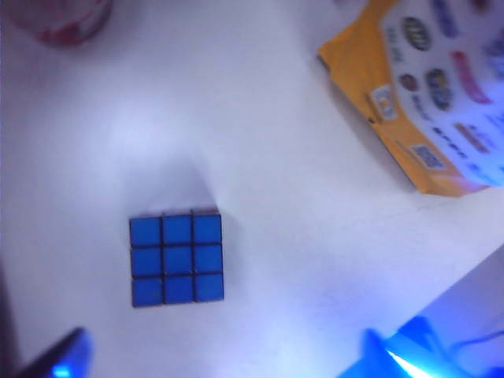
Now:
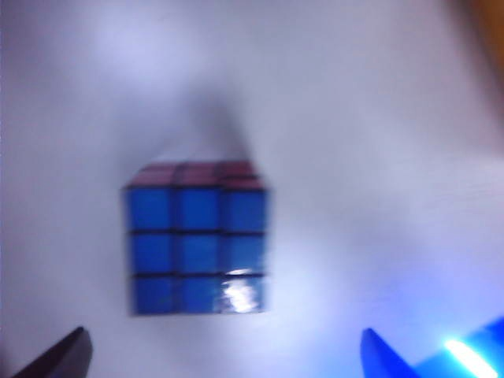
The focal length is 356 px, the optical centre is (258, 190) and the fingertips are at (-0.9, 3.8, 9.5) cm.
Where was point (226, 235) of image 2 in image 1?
[196, 245]
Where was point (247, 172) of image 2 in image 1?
[212, 210]
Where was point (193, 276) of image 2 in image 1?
[173, 276]
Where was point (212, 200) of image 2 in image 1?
[187, 223]
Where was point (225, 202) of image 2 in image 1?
[196, 224]
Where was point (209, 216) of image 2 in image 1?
[185, 233]
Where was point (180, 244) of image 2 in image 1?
[166, 254]
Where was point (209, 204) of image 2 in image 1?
[185, 225]
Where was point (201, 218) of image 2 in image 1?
[180, 235]
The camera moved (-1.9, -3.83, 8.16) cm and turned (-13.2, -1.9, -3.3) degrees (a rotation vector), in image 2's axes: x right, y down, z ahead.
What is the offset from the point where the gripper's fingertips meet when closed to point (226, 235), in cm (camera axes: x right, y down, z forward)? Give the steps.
Same point in image 1: (196, 245)
Lens distortion: small
Without the rotation = (196, 245) rotated by (13.2, 1.9, 3.3) degrees = (208, 159)
Parallax in y = 159 − 235 = -76 px
Pixels from centre = 159 − 190 = -31 px
Depth = (focal length × move down − pixels from centre × move ahead) ÷ parallax = (356 × (-3.83) − (-31) × 8.16) ÷ (-76) = (-1363.48 − (-252.96)) ÷ (-76) = -1110.52 ÷ (-76) = 14.6 cm
Right of the camera = (x − centre x) × depth ÷ focal length = (226 − 258) × 14.6 ÷ 356 = -1.3 cm
Down from the camera = (y − centre y) × depth ÷ focal length = (235 − 190) × 14.6 ÷ 356 = 1.8 cm
From the fingertips = (right, down, depth) − fingertips = (-1.3, 1.8, 14.6) − (-0.9, 3.8, 9.5) = (-0.4, -2.0, 5.1) cm
Is that point where the fingertips would close? no
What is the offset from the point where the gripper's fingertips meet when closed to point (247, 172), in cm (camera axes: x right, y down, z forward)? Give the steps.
Same point in image 1: (212, 210)
Lens distortion: small
Without the rotation = (212, 210) rotated by (13.2, 1.9, 3.3) degrees = (225, 125)
Parallax in y = 125 − 172 = -47 px
Pixels from centre = 125 − 190 = -65 px
Depth = (focal length × move down − pixels from centre × move ahead) ÷ parallax = (356 × (-3.83) − (-65) × 8.16) ÷ (-47) = (-1363.48 − (-530.4)) ÷ (-47) = -833.08 ÷ (-47) = 17.7 cm
Right of the camera = (x − centre x) × depth ÷ focal length = (247 − 258) × 17.7 ÷ 356 = -0.5 cm
Down from the camera = (y − centre y) × depth ÷ focal length = (172 − 190) × 17.7 ÷ 356 = -0.9 cm
From the fingertips = (right, down, depth) − fingertips = (-0.5, -0.9, 17.7) − (-0.9, 3.8, 9.5) = (0.4, -4.7, 8.2) cm
Is that point where the fingertips would close? no
